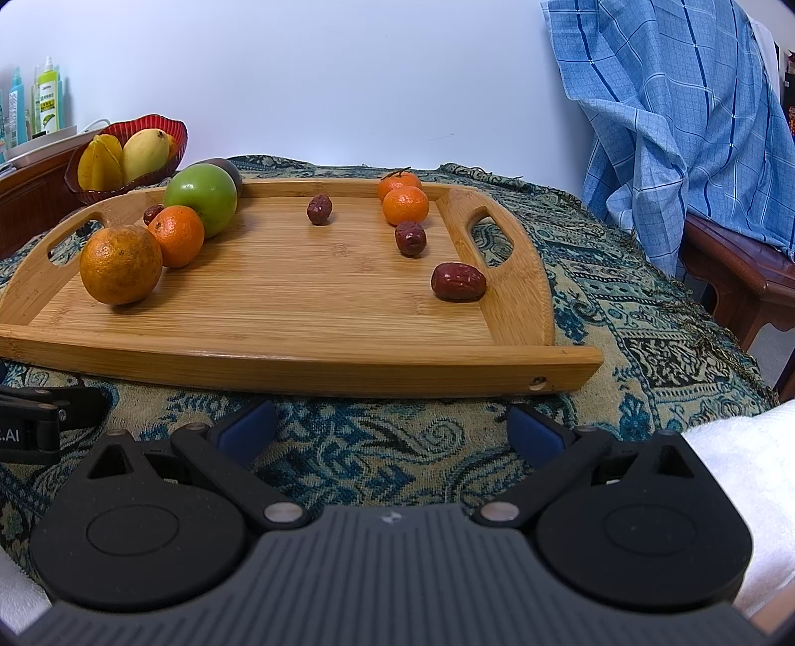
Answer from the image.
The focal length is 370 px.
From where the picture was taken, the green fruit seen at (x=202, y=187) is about 22.3 cm away.
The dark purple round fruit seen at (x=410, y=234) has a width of 2.0 cm.
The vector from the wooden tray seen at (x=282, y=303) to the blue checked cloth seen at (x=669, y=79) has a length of 70.1 cm.
